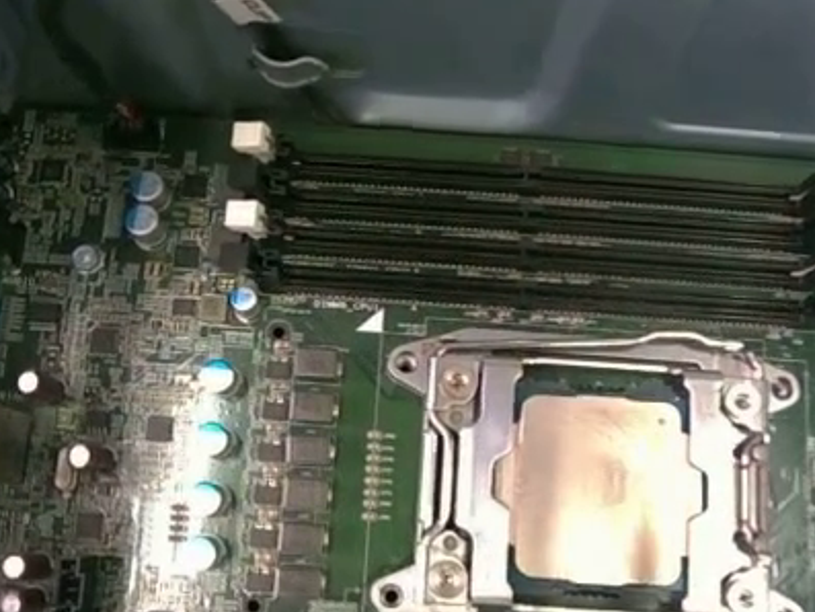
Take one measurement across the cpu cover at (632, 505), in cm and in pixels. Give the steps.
True span ≈ 8.2 cm
Endpoints: (419, 501), (766, 508)
Span in pixels = √((766 − 419)² + (508 − 501)²) = 347 px
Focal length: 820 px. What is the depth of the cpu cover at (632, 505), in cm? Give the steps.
Depth = focal length × true span ÷ span in pixels = 820 × 8.2 ÷ 347 = 19.4 cm
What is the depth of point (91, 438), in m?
0.20
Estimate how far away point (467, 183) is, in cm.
20.7
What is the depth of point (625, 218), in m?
0.21
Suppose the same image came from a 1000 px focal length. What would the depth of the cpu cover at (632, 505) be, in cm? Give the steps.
Depth = focal length × true span ÷ span in pixels = 1000 × 8.2 ÷ 347 = 23.6 cm
